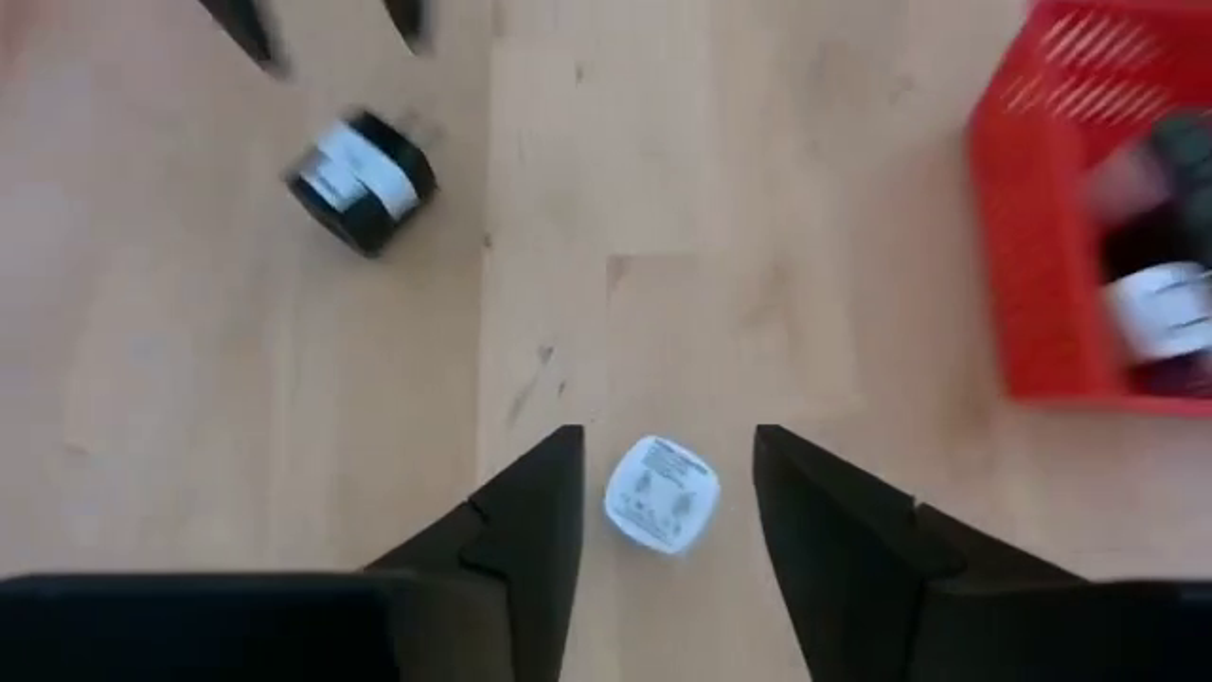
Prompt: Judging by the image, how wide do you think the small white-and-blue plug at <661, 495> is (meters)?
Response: The breadth of the small white-and-blue plug at <661, 495> is about 0.030m.

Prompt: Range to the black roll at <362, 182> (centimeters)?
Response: The black roll at <362, 182> has a depth from the camera of 20.1cm.

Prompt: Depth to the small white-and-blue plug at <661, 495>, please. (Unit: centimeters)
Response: The small white-and-blue plug at <661, 495> appears at a camera distance of 17.5cm.

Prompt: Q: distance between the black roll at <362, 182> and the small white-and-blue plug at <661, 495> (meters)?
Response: A straight line from the black roll at <362, 182> to the small white-and-blue plug at <661, 495> would be 0.138m long.

